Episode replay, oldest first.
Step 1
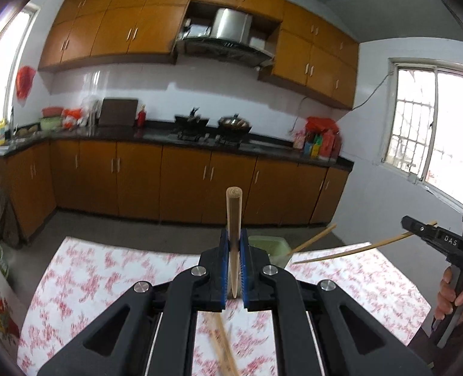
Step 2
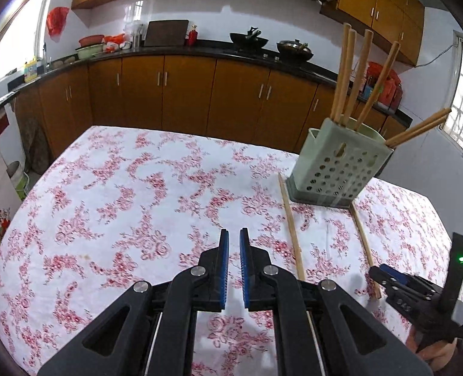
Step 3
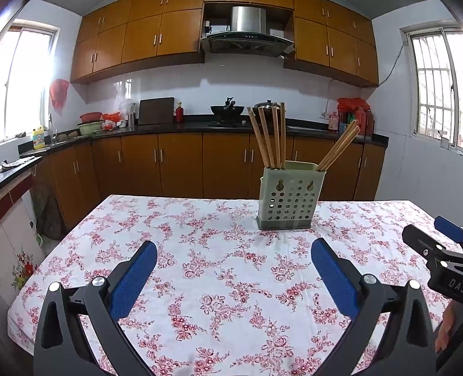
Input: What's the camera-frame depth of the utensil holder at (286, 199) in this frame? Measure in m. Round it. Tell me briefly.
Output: It's about 0.4m away.
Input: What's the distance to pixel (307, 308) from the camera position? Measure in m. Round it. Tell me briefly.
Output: The camera is 0.2m from pixel (307, 308).
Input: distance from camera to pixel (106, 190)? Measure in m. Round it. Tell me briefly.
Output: Approximately 1.6m.
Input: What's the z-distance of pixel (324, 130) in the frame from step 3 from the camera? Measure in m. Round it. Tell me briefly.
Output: Close to 2.0m.
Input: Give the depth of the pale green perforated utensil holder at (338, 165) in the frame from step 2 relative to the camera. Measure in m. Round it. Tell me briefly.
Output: Around 0.2m.
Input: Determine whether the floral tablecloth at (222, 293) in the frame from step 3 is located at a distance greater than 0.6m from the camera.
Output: no
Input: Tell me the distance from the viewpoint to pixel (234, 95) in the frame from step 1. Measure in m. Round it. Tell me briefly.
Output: I'd say 1.8m.
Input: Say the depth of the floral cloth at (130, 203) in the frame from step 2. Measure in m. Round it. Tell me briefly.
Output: It's about 0.2m away.
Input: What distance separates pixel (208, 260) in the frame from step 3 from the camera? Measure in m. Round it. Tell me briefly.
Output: 0.3m, roughly.
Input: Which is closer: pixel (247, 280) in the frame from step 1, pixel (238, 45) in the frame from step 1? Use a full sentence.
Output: The closer one is pixel (247, 280) in the frame from step 1.
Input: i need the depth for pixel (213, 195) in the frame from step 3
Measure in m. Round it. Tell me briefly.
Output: Depth: 1.6m.
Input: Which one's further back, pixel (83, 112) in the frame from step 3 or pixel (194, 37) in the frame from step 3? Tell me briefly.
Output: Pixel (83, 112) in the frame from step 3 sits farther back.
